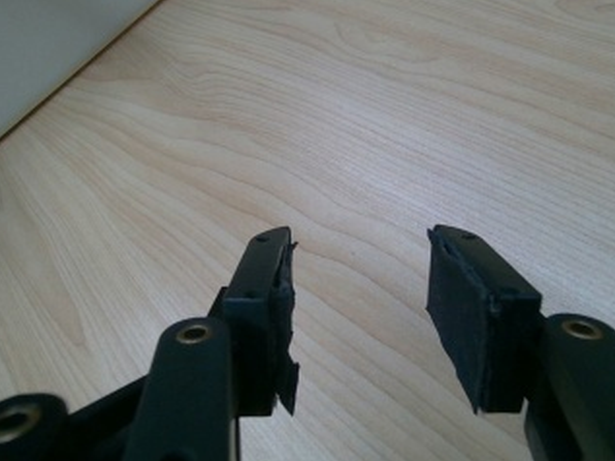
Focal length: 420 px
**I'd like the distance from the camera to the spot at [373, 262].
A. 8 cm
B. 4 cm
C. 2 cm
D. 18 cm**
D. 18 cm

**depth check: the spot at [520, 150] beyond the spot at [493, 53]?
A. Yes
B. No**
B. No

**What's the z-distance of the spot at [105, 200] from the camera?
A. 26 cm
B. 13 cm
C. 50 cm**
A. 26 cm

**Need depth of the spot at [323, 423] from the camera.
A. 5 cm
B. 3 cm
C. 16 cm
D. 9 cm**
C. 16 cm

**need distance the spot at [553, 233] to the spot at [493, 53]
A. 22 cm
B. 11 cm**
B. 11 cm

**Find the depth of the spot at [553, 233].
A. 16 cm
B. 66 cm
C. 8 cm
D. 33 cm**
A. 16 cm

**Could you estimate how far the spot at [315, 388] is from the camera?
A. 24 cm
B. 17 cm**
B. 17 cm

